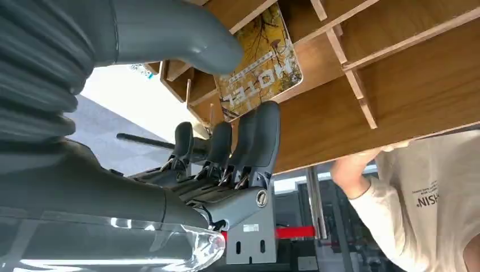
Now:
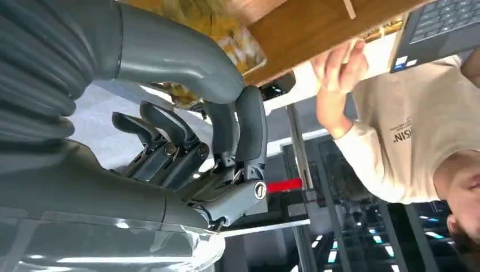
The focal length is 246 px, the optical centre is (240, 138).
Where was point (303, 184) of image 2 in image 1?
[316, 233]
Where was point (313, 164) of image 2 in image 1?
[328, 205]
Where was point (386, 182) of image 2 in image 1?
[407, 252]
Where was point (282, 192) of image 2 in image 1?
[293, 241]
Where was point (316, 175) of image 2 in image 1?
[331, 216]
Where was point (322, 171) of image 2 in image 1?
[338, 214]
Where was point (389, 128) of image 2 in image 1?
[411, 190]
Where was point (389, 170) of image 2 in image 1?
[412, 238]
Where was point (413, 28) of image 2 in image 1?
hidden
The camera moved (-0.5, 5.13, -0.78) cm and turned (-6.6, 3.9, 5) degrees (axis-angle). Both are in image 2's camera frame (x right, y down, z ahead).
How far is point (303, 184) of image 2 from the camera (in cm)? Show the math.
Match in image 1: (316, 233)
Lens distortion: small
Without the rotation = (316, 233) rotated by (6.6, -3.9, -5) degrees = (302, 194)
Parallax in y = 194 - 184 = 10 px
Pixels from centre = 194 - 138 = 56 px
Depth = (focal length · move down - pixels from centre · move ahead) / parallax = (246 · 5.13 - 56 · (-0.78)) / 10 = (1261.98 - (-43.68)) / 10 = 1305.66 / 10 = 130.6 cm
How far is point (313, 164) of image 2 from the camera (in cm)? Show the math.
Match in image 1: (328, 205)
Lens distortion: small
Without the rotation = (328, 205) rotated by (6.6, -3.9, -5) degrees = (312, 167)
Parallax in y = 167 - 164 = 3 px, too small to triangulate
Estimated depth ≈ 356.4 cm
